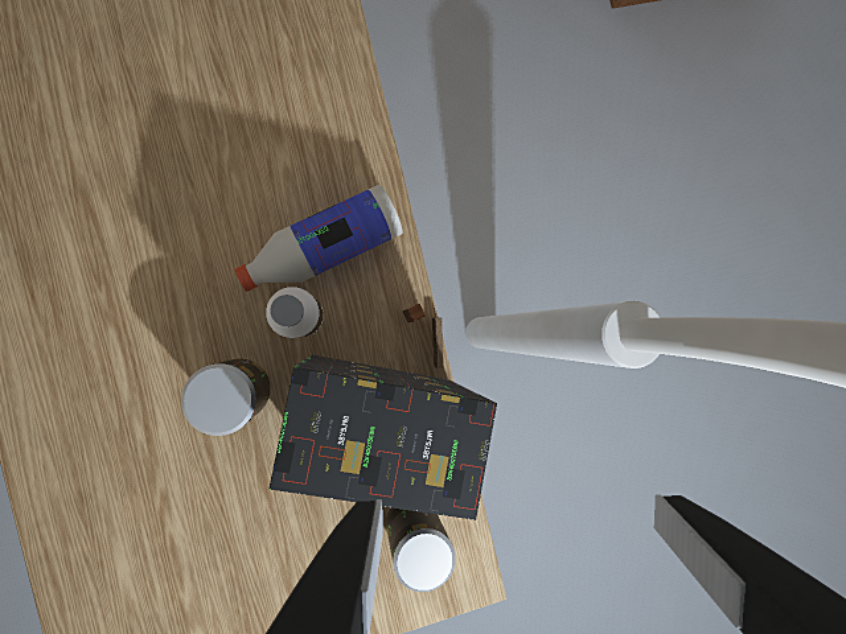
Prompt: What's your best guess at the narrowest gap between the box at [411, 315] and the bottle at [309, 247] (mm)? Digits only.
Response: 85

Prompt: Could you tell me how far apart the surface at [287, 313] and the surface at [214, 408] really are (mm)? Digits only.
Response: 135

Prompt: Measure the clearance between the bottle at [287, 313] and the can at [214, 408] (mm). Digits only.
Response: 53

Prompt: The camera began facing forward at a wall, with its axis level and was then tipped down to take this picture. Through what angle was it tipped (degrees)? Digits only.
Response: 82

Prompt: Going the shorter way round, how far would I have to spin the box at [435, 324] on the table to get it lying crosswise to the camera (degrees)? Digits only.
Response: 88

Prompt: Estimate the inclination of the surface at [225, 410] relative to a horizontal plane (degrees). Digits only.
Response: 0

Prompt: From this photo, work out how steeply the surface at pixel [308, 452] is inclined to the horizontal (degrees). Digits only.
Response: 0

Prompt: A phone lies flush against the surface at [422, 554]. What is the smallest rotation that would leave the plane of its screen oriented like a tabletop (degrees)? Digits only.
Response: 0

